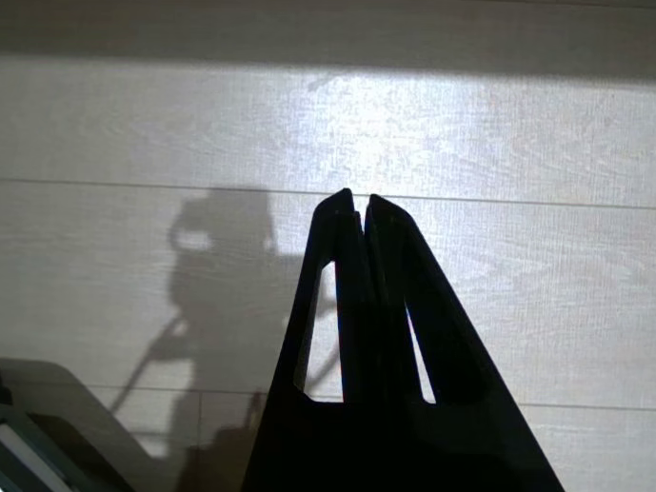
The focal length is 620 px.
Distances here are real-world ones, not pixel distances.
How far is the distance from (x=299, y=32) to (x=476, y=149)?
0.20 m

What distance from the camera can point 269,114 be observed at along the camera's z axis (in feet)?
1.88

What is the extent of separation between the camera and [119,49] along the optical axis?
569mm

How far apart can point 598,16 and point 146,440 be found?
586mm

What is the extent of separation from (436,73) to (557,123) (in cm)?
12.3

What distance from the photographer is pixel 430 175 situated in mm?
575

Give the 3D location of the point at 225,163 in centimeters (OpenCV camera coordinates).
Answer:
(-9.9, -7.8, 57.3)

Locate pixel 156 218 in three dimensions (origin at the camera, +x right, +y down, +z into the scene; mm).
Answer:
(-164, -26, 573)

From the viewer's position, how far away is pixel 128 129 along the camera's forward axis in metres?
0.57

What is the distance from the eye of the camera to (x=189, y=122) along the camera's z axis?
1.876ft

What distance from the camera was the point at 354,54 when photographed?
0.57 m

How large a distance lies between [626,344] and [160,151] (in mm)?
475

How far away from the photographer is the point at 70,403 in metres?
0.57

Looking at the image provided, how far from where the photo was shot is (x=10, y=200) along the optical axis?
0.57m

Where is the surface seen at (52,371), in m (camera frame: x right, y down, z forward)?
(-0.262, 0.119, 0.572)

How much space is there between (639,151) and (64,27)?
0.56 metres

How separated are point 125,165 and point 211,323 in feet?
0.56

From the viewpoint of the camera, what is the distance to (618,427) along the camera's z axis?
22.96 inches
